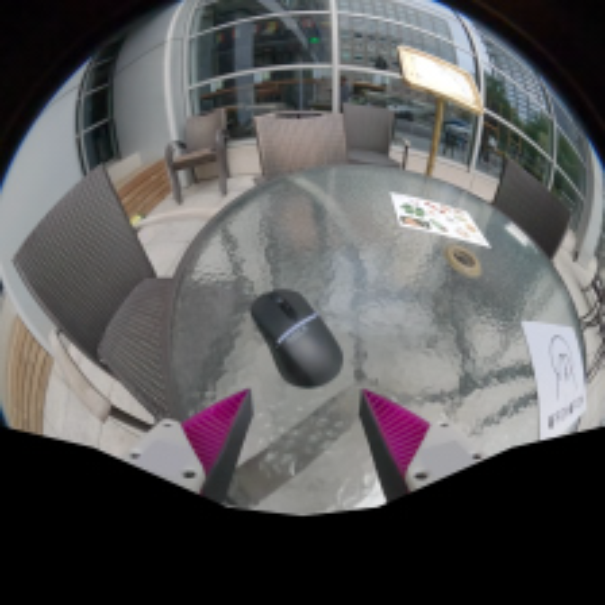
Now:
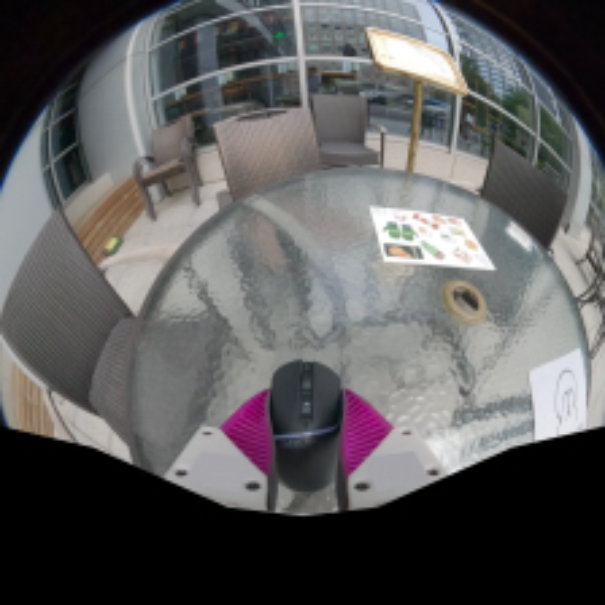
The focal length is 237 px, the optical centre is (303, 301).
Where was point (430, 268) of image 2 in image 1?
[436, 235]
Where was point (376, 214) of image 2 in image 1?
[395, 197]
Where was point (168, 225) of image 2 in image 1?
[194, 209]
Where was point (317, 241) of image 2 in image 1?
[348, 208]
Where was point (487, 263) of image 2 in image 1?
[482, 241]
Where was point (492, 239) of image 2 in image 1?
[491, 229]
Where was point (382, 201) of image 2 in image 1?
[400, 190]
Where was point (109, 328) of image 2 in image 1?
[132, 285]
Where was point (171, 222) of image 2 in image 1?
[196, 207]
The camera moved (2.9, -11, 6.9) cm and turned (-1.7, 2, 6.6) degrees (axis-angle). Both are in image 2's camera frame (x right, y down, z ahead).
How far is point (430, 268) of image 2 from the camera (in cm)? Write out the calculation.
Same point in image 1: (436, 235)
Lens distortion: too large to triangulate
Depth by eye: about 30.8 cm
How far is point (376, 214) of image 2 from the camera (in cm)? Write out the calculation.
Same point in image 1: (395, 197)
Lens distortion: too large to triangulate
Depth by eye: about 39.9 cm
